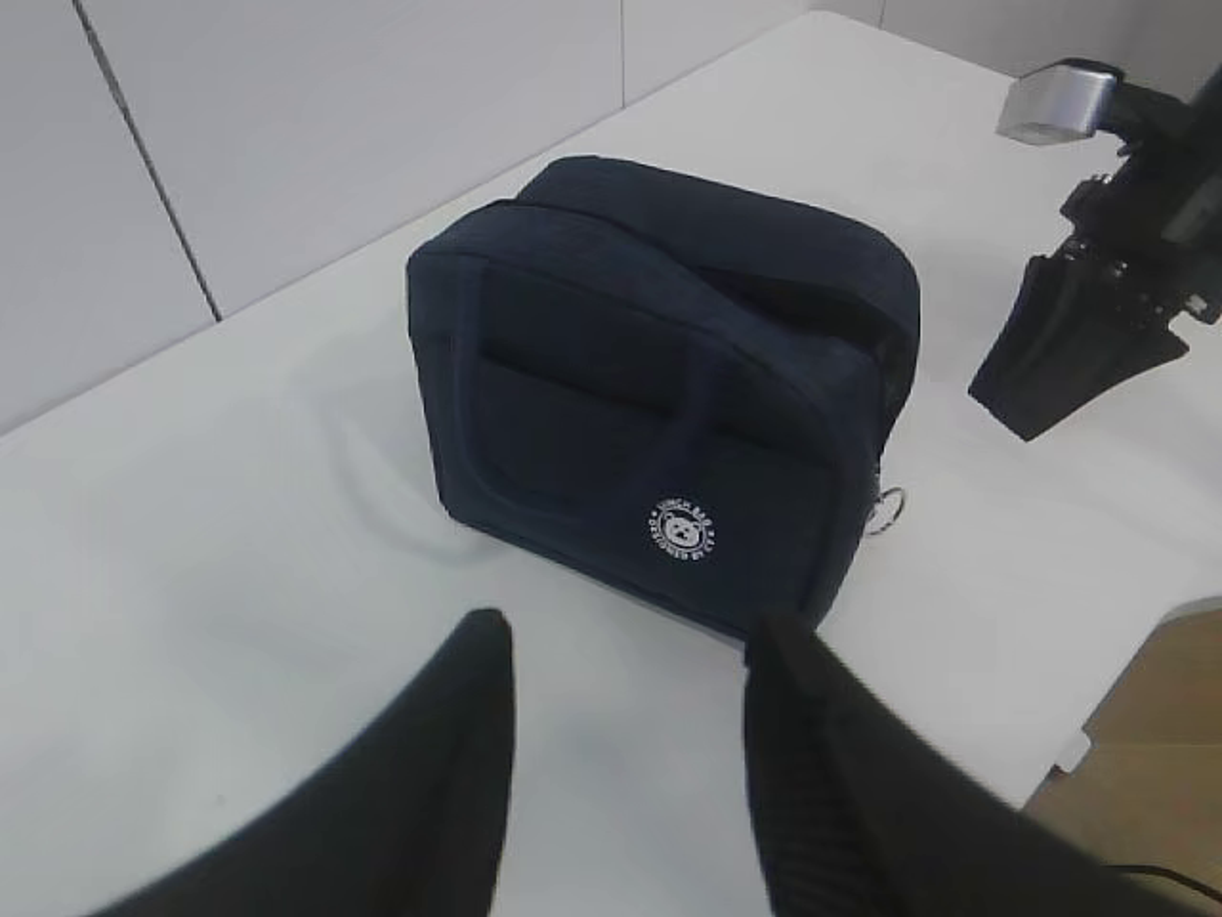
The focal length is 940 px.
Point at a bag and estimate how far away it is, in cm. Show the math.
Position in the image: (652, 381)
Edge pixels: (408, 306), (881, 456)
Apparent size = √((881 − 408)² + (456 − 306)²) = 496 px
True size ≈ 21.5 cm
Depth = focal length × true size ÷ apparent size = 940 × 21.5 ÷ 496 = 40.7 cm
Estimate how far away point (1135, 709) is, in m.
1.162
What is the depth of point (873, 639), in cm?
48.7
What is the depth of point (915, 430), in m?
0.581
